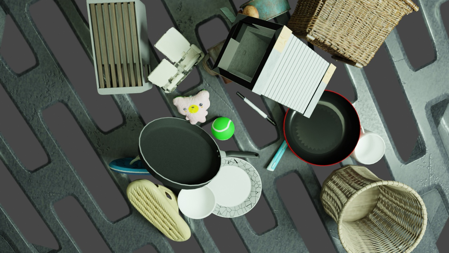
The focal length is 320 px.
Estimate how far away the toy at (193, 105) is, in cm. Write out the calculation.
Opposite edges: (173, 103), (210, 103)
Physical size across the line of sight ~ 10.4 cm
Size in the image = 210 - 173 = 37 px
Distance from the camera = focal length * physical size / size in the image = 320 * 10.4 / 37 = 89.9 cm
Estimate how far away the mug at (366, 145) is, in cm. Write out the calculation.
Opposite edges: (374, 132), (363, 164)
Physical size across the line of sight ~ 9.6 cm
Size in the image = sqrt((374 - 363)**2 + (164 - 132)**2) = 34 px
Distance from the camera = focal length * physical size / size in the image = 320 * 9.6 / 34 = 90.4 cm
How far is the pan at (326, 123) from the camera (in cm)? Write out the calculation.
Opposite edges: (282, 128), (361, 128)
Physical size across the line of sight ~ 21.9 cm
Size in the image = 361 - 282 = 79 px
Distance from the camera = focal length * physical size / size in the image = 320 * 21.9 / 79 = 88.7 cm
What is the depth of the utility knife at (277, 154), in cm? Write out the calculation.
Opposite edges: (286, 142), (269, 170)
Physical size across the line of sight ~ 9.7 cm
Size in the image = sqrt((286 - 269)**2 + (170 - 142)**2) = 33 px
Distance from the camera = focal length * physical size / size in the image = 320 * 9.7 / 33 = 94.1 cm
